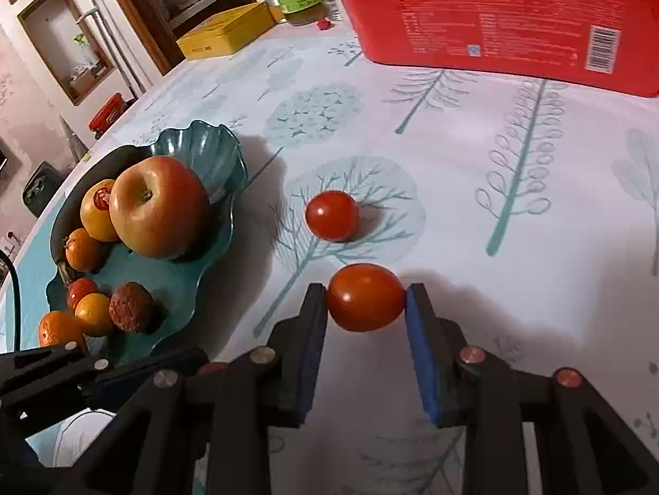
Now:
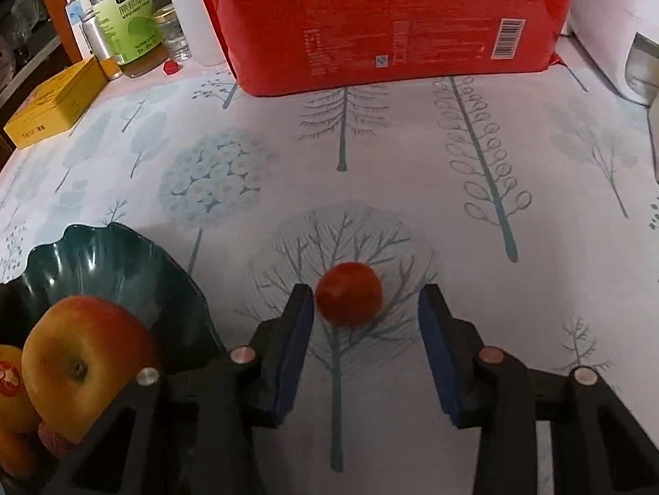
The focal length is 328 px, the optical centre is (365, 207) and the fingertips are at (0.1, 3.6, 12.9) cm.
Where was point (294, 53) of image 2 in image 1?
[396, 31]
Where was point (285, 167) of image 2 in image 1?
[360, 120]
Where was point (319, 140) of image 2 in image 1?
[396, 106]
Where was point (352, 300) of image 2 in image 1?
[332, 219]
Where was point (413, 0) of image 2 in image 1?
out of view
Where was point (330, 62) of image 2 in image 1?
[428, 43]
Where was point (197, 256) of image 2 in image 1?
[268, 165]
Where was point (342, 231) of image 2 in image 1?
[367, 176]
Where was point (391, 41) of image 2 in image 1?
[480, 33]
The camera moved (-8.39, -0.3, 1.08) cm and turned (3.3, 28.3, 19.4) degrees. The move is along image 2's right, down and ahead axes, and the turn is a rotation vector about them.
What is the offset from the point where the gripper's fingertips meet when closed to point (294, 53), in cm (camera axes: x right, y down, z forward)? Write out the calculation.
Same point in image 1: (396, 31)
Lens distortion: noticeable, but triangulation still works here
Corrected for the turn = (396, 31) rotated by (-3.3, -28.3, -19.4) degrees = (165, 63)
Shift in x = 165 - 294 = -129 px
Pixels from centre = 165 - 365 = -200 px
Depth = (focal length * move right - pixels from centre * move ahead) / shift = (328 * (-8.39) - (-200) * 1.08) / (-129) = (-2751.92 - (-216)) / (-129) = -2535.92 / (-129) = 19.7 cm
Right of the camera ≈ -4.7 cm
Down from the camera ≈ -10.2 cm
Offset = (right, down, depth) - fingertips = (-4.7, -10.2, 19.7) - (0.1, 3.6, 12.9) = (-4.8, -13.8, 6.8) cm
Would the fingertips close on that exact spot? no
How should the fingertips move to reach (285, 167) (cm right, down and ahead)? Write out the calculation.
Same point in image 1: (360, 120)
Lens distortion: small
Corrected for the turn = (360, 120) rotated by (-3.3, -28.3, -19.4) degrees = (154, 165)
Shift in x = 154 - 285 = -131 px
Pixels from centre = 154 - 365 = -211 px
Depth = (focal length * move right - pixels from centre * move ahead) / shift = (328 * (-8.39) - (-211) * 1.08) / (-131) = (-2751.92 - (-227.88)) / (-131) = -2524.04 / (-131) = 19.3 cm
Right of the camera = (x - centre x) * depth / focal length = (285 - 365) * 19.3 / 328 = -4.7 cm
Down from the camera = (y - centre y) * depth / focal length = (167 - 207) * 19.3 / 328 = -2.4 cm
Offset = (right, down, depth) - fingertips = (-4.7, -2.4, 19.3) - (0.1, 3.6, 12.9) = (-4.8, -6.0, 6.4) cm
Would the fingertips close on that exact spot? no
